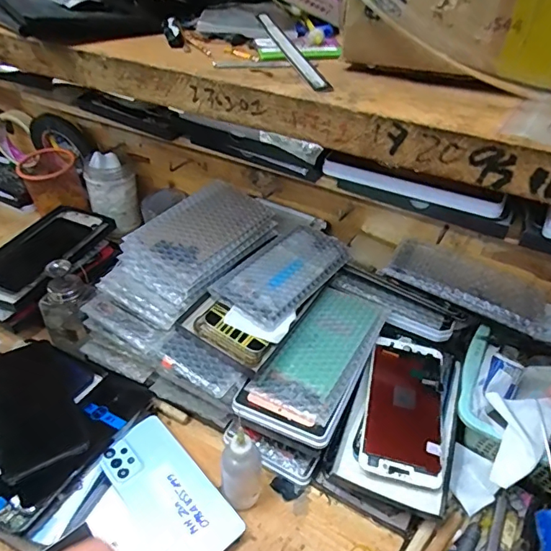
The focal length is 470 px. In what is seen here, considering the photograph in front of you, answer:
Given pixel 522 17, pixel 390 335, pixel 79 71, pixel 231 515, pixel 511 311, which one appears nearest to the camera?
pixel 522 17

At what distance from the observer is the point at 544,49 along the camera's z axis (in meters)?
0.170

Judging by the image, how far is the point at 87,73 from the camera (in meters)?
0.232

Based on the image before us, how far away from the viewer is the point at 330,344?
50.1 centimetres

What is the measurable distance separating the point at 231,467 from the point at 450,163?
1.130 feet

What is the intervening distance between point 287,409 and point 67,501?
0.713 feet

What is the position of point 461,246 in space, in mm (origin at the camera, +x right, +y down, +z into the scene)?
(218, -35, 556)

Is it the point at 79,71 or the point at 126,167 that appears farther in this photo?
the point at 126,167

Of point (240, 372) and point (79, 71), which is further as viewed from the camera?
point (240, 372)

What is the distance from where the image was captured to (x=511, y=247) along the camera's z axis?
53.1cm

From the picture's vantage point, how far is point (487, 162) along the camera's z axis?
16.4cm

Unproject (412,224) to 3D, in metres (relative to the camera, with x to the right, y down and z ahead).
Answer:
(0.169, -0.063, 0.583)

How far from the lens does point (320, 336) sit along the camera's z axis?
1.675 ft

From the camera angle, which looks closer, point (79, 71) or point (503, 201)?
point (79, 71)

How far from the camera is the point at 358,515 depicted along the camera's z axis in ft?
1.484

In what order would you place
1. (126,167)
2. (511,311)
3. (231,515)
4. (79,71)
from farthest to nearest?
(126,167)
(511,311)
(231,515)
(79,71)

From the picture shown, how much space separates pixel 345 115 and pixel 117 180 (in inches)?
23.63

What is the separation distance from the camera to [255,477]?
1.418ft

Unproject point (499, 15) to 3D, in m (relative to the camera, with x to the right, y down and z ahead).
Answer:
(0.080, -0.093, 0.170)

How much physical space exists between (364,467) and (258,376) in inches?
5.14

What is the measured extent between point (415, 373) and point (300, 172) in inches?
9.68

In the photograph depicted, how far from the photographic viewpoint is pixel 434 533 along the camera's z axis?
0.429 meters

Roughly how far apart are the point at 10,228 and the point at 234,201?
0.461 metres
